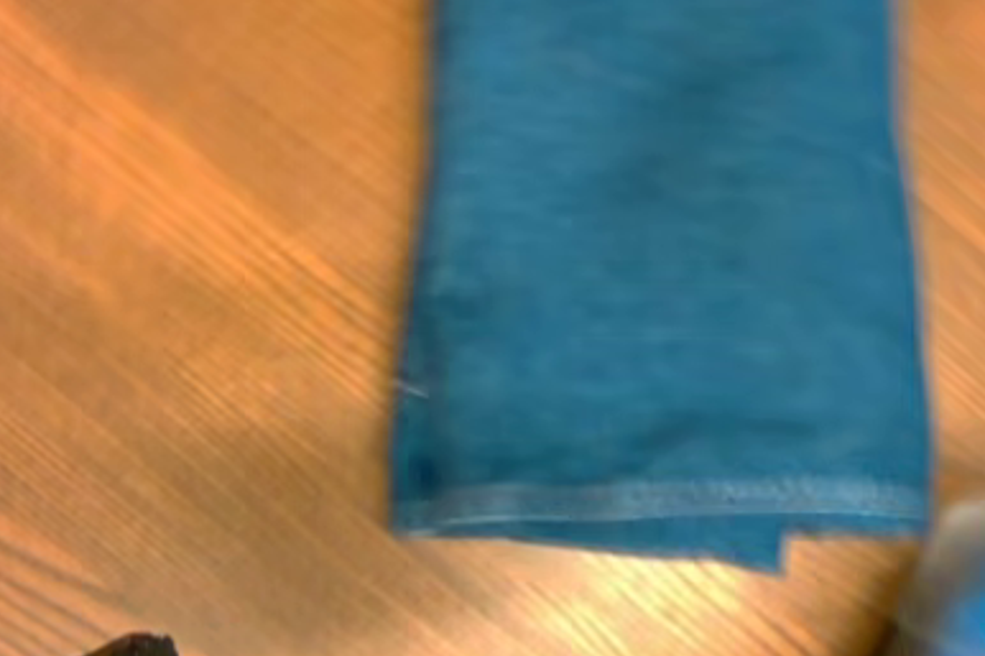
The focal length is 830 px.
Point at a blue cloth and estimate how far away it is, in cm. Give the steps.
Position in the image: (659, 402)
Edge pixels: (419, 248), (909, 248)
Span in the image = 909 - 419 = 490 px
Physical span ≈ 20.0 cm
Distance from the camera = focal length × physical span / span in the image = 830 × 20.0 / 490 = 33.9 cm
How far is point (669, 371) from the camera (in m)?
0.322
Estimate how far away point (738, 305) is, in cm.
32.7
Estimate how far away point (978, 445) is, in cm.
40.8
